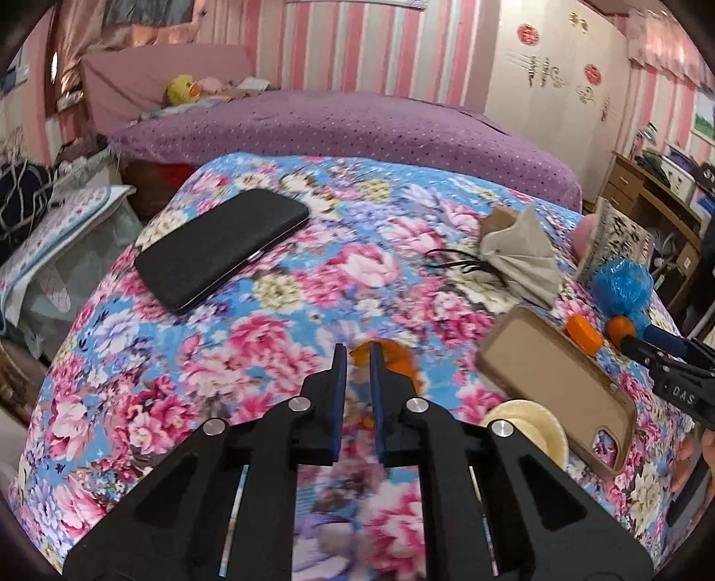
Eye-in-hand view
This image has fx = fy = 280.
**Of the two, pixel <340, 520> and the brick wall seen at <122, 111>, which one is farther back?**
No brick wall in this image.

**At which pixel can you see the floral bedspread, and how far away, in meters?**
<276, 313>, 0.17 m

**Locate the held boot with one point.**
Not in the image.

